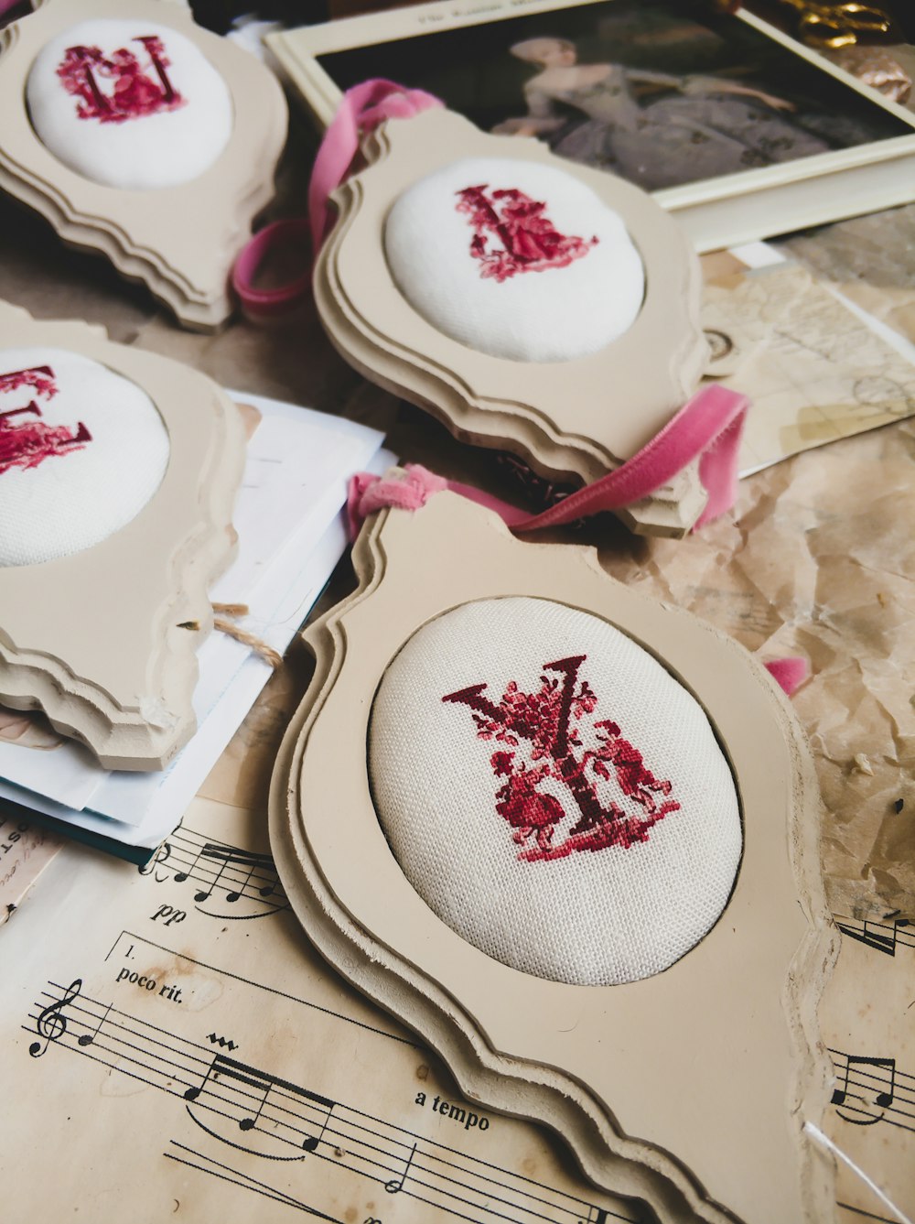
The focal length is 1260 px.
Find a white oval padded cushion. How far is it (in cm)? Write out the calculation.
Location: (526, 792)
Edges: (420, 631), (688, 950)
Apparent size = sqrt((688 - 420)^2 + (950 - 631)^2) = 417 px
Physical size ≈ 5.7 cm
Depth = focal length * physical size / apparent size = 1260 * 5.7 / 417 = 17.2 cm
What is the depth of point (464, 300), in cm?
21.7
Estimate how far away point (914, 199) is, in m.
0.28
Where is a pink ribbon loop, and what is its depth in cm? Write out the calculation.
Location: (624, 482)
Edges: (352, 518), (737, 444)
Apparent size = sqrt((737 - 352)^2 + (518 - 444)^2) = 392 px
Physical size ≈ 6.3 cm
Depth = focal length * physical size / apparent size = 1260 * 6.3 / 392 = 20.2 cm
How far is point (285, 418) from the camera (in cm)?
22.6
